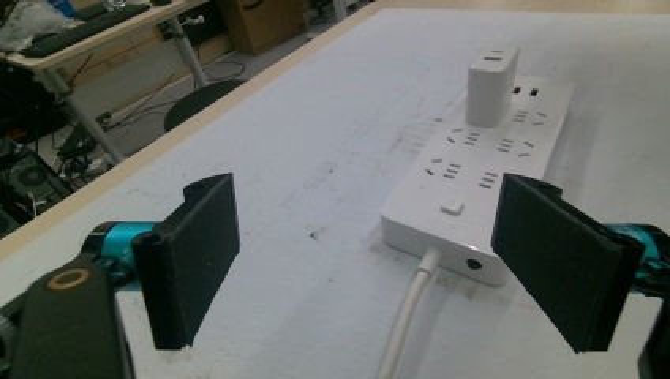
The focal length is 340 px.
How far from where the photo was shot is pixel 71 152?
1.779 meters

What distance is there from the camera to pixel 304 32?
2691mm

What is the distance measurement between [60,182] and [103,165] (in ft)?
1.169

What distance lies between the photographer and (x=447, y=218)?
0.219 m

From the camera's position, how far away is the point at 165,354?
8.62 inches

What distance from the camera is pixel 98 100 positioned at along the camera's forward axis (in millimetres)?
1563

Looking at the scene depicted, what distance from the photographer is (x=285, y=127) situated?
398 millimetres

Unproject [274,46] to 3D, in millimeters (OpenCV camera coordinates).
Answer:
(-458, -1074, 2566)

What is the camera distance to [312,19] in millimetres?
2791

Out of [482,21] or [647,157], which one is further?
[482,21]

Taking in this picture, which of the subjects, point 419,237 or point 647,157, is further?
point 647,157

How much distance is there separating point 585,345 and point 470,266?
0.144m

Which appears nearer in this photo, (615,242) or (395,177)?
(615,242)

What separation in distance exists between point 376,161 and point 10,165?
4.920 feet

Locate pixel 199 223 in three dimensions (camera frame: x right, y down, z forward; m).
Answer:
(-0.031, 0.008, 0.079)

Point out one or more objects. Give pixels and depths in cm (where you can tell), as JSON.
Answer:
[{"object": "strip", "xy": [482, 182], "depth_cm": 23.7}, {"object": "cord", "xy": [408, 315]}, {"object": "charger", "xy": [492, 86], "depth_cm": 25.7}]

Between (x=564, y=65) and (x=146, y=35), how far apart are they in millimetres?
2391

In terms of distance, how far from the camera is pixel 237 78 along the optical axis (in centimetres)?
224.5
